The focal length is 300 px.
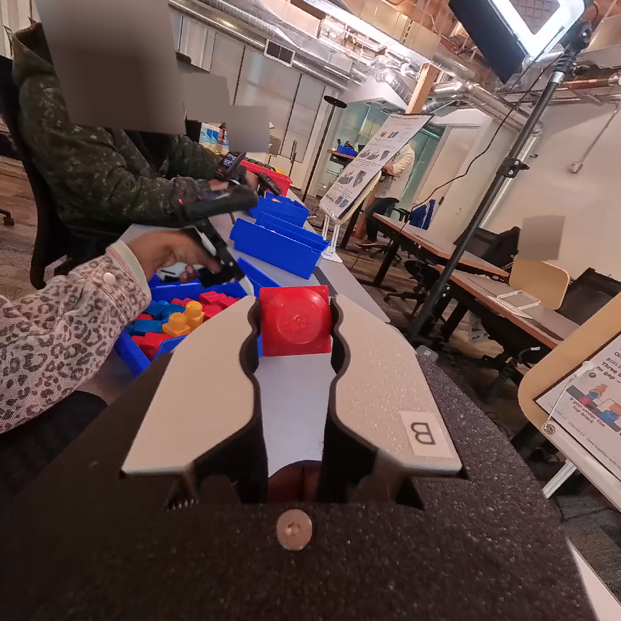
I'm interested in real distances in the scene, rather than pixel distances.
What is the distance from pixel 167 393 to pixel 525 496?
82 mm

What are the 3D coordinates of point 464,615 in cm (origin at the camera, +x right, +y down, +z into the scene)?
(2.1, 4.2, 4.1)

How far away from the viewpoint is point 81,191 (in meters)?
0.77

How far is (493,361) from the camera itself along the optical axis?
232.1 centimetres

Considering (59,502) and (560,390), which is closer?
(59,502)

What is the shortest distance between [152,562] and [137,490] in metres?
0.02

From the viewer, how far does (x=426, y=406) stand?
0.08 meters

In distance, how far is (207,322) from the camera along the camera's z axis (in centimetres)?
10.6

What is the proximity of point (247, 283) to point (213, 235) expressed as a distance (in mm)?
97

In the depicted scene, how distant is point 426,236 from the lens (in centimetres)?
298.4

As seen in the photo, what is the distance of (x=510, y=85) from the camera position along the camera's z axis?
4.36 meters

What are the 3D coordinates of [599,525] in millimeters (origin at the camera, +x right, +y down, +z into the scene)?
(1387, 1042, 1495)

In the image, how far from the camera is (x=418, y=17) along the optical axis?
420.4cm

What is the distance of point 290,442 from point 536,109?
0.80 meters

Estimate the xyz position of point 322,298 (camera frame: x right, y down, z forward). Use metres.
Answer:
(0.004, -0.005, 0.122)

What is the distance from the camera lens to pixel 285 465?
38.0cm

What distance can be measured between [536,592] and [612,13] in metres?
5.12

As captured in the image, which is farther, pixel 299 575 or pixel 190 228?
pixel 190 228

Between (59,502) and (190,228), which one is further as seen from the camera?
(190,228)

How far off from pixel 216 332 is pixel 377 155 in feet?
4.08

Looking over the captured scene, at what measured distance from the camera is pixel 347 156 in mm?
4374
